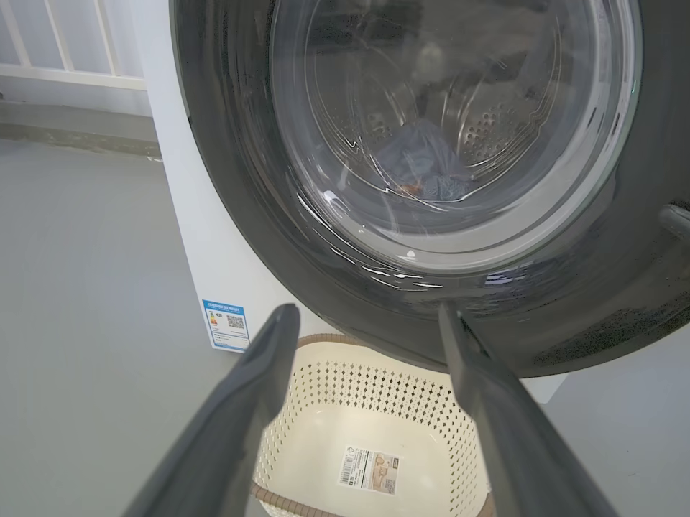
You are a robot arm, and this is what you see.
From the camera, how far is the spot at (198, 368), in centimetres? 61.3cm.
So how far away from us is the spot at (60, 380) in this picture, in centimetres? 58.6cm.
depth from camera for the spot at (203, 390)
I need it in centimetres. 57.9cm.
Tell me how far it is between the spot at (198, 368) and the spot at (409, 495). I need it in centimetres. 38.4cm.
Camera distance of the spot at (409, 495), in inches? 18.1in.
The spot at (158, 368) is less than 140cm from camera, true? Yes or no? Yes.
